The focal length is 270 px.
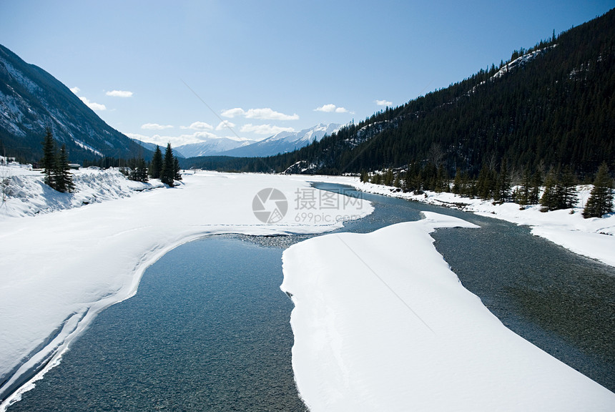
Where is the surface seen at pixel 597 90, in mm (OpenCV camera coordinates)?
(83364, -33202, 77312)

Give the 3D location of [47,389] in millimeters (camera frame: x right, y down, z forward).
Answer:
(-4852, 3424, 5020)

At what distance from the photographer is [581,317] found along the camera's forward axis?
8289 mm

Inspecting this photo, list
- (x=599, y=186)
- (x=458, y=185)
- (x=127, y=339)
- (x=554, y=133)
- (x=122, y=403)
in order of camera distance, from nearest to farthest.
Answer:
(x=122, y=403) < (x=127, y=339) < (x=599, y=186) < (x=458, y=185) < (x=554, y=133)

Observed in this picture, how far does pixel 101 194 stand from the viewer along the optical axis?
1072 inches

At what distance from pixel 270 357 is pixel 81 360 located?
4.07 metres

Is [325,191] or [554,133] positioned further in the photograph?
[554,133]

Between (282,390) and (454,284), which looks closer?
(282,390)

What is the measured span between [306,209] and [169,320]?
19.4 meters

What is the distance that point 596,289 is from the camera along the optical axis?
10516mm

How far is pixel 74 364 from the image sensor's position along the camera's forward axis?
5699 mm

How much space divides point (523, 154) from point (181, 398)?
9697cm

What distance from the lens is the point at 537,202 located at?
29.0 meters

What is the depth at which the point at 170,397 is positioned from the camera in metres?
4.95

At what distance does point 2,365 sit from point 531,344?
36.5 feet

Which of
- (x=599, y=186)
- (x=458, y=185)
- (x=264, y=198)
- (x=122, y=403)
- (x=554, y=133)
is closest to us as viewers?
(x=122, y=403)

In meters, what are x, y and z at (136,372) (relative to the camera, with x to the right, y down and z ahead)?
(-3.52, 3.42, 5.53)

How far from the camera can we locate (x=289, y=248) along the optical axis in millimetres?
15062

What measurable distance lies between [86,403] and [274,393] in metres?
3.28

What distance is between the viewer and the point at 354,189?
63.9m

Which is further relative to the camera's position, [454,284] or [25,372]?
[454,284]

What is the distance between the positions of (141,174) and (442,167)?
176 ft

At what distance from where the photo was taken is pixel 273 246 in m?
15.6
